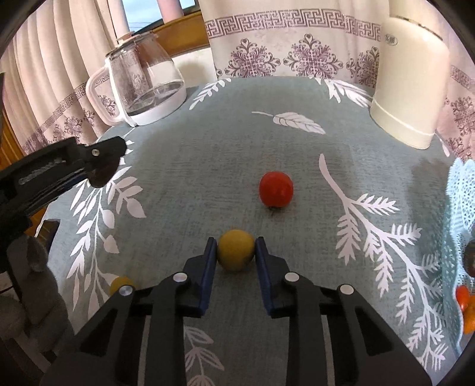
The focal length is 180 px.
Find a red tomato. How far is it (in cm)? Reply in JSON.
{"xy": [276, 188], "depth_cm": 13.5}
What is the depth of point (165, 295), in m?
0.06
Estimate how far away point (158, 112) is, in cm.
31.0
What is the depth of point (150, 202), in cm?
18.2
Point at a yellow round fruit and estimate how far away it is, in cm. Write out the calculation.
Location: (236, 250)
Opposite edges: (236, 229), (236, 272)
Span in pixels = 272 − 229 = 43 px
True span ≈ 2.9 cm
Distance from the camera = focal length × true span ÷ span in pixels = 180 × 2.9 ÷ 43 = 12.1 cm
